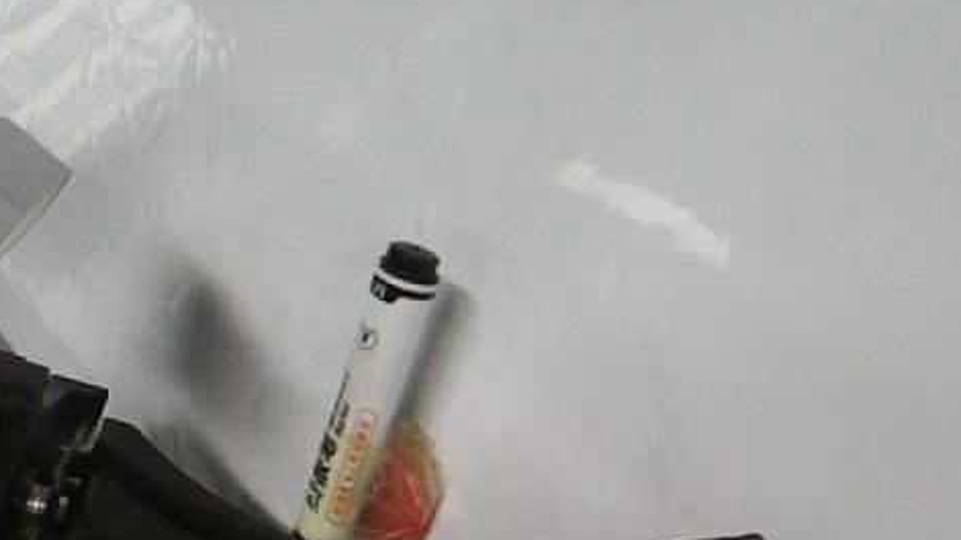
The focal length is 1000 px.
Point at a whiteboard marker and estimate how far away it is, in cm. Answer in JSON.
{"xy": [389, 334], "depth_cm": 23.5}
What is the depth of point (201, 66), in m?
0.346
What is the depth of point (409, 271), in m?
0.229
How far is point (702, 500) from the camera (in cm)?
21.4
